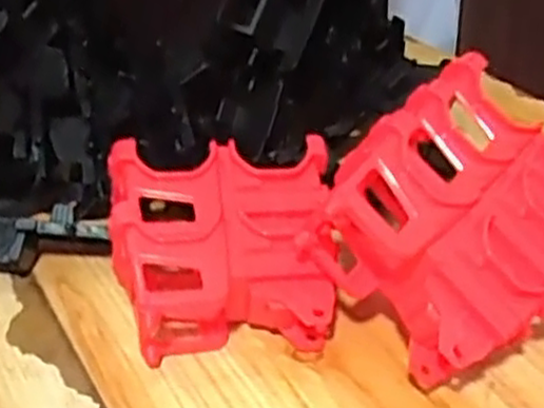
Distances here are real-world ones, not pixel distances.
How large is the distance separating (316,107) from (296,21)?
0.233 feet

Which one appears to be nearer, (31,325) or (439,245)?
(439,245)

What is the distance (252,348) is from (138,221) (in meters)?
0.115

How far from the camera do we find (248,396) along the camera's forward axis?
504 mm

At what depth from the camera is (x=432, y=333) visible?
1.575ft

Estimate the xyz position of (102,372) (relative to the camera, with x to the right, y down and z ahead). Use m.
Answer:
(-0.112, 0.112, 0.524)

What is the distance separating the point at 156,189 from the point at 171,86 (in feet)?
0.361

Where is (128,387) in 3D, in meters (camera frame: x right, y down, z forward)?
(-0.093, 0.119, 0.513)

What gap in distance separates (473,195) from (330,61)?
0.693 feet

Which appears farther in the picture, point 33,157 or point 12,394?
point 33,157

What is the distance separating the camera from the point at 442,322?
466 mm

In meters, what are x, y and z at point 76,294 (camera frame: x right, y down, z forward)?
(-0.147, 0.068, 0.597)

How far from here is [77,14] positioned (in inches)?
25.13

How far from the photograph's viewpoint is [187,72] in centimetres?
63.7

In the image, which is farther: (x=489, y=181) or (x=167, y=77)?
(x=167, y=77)

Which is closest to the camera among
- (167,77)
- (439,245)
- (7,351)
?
(439,245)

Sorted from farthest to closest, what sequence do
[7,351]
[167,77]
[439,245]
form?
[167,77], [7,351], [439,245]

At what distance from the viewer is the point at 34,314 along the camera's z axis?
57.5 cm

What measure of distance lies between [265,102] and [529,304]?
0.282 m

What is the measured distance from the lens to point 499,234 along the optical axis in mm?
497

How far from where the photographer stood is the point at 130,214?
0.523 m

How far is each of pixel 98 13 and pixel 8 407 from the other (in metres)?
0.316

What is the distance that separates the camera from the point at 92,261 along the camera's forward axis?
62.6 cm
